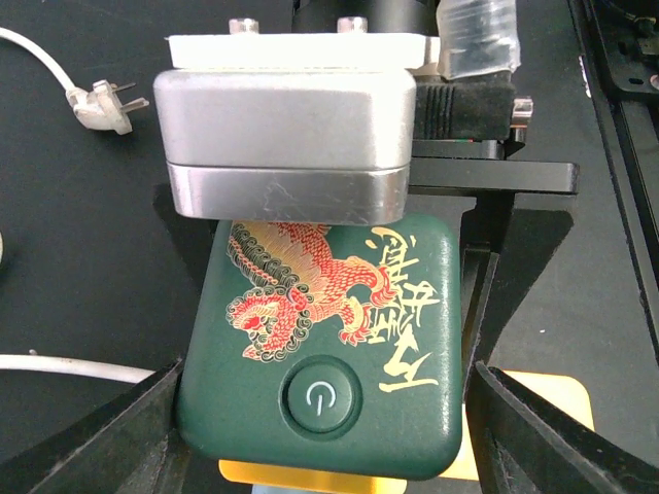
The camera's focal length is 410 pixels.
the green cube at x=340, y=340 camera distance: 82 mm
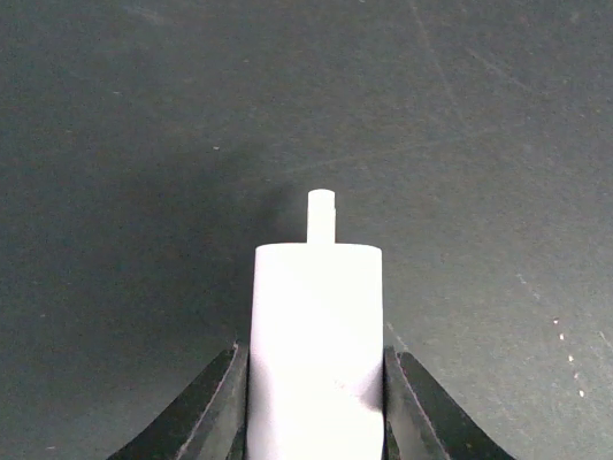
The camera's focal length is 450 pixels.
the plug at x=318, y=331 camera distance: 85 mm
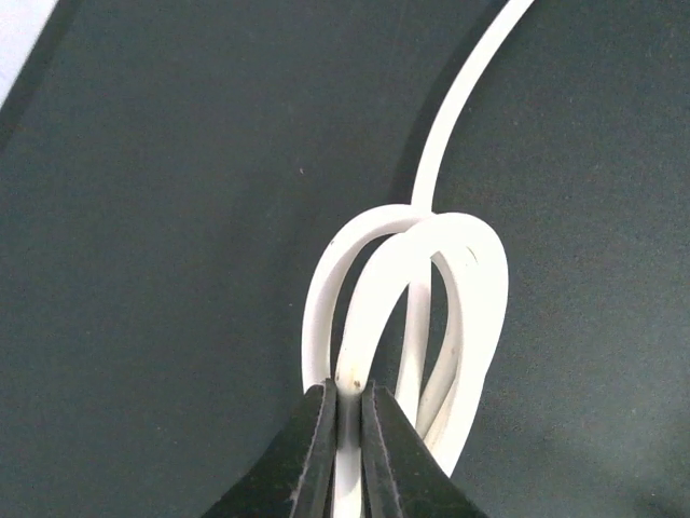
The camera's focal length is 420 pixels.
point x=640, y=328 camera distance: 141 mm
